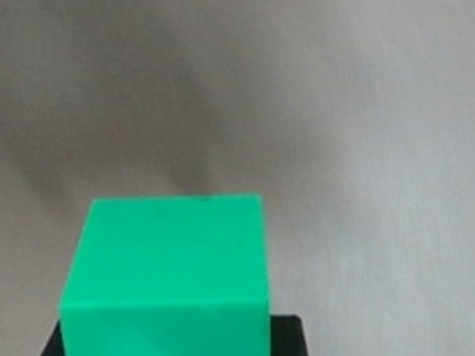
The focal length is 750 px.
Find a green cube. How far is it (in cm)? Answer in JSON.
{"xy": [167, 300], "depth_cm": 12.2}
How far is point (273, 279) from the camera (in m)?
0.219
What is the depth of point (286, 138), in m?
0.217
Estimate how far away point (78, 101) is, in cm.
21.9
